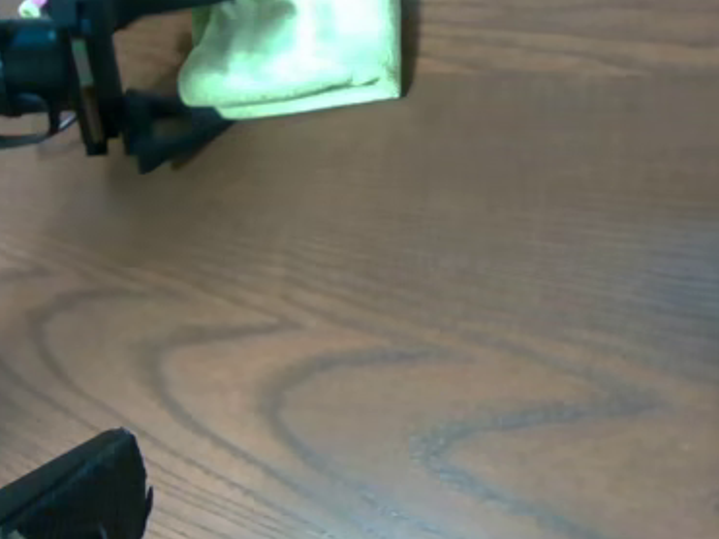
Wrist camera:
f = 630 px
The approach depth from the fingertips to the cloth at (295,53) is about 346 millimeters.
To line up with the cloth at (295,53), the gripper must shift left.
